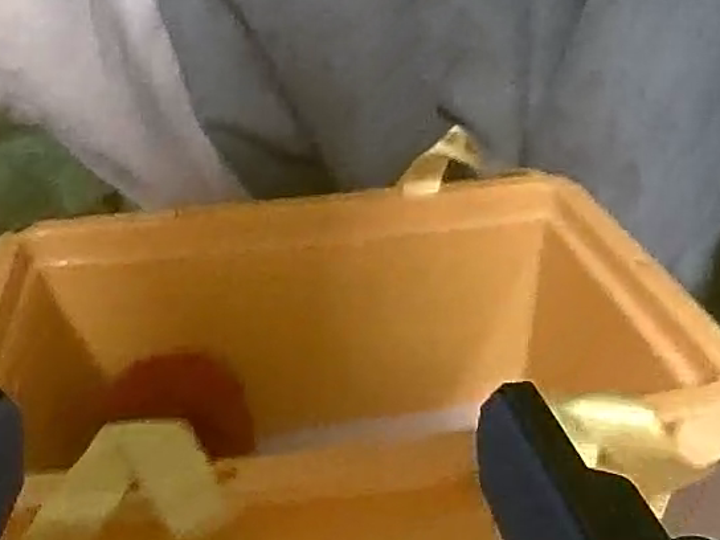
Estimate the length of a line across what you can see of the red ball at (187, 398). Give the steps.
Actual size ≈ 7.0 cm
Opposite edges: (118, 375), (253, 421)
Size in the image = √((253 − 118)² + (421 − 375)²) = 143 px
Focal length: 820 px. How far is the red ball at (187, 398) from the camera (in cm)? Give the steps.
Distance = focal length × actual size ÷ size in the image = 820 × 7.0 ÷ 143 = 40.1 cm
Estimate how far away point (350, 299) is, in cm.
40.2
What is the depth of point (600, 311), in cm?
33.4
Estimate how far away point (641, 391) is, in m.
0.29
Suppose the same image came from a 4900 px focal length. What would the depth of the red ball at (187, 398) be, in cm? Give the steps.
Distance = focal length × actual size ÷ size in the image = 4900 × 7.0 ÷ 143 = 239.9 cm
